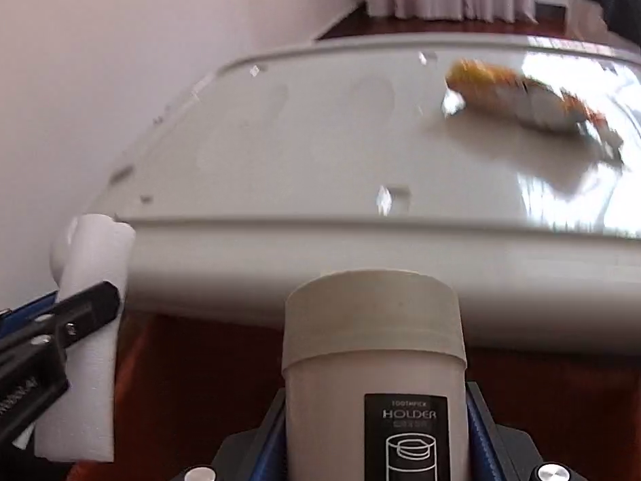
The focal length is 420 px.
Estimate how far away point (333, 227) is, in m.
0.265
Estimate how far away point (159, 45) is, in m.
0.666
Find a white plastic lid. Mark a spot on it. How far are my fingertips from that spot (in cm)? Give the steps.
Where the fingertips would meet: at (382, 410), depth ≈ 12.9 cm
White plastic lid: at (361, 310), depth ≈ 9.2 cm
Ahead = object depth - fingertip depth = 9.2 - 12.9 = -3.7 cm
Right of the fingertips ≈ -0.5 cm
Down from the fingertips ≈ -3.3 cm
Total distance = √(ahead² + right² + down²) = √((-3.7)² + (-0.5)² + (-3.3)²) = 5.0 cm
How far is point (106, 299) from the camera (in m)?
0.154
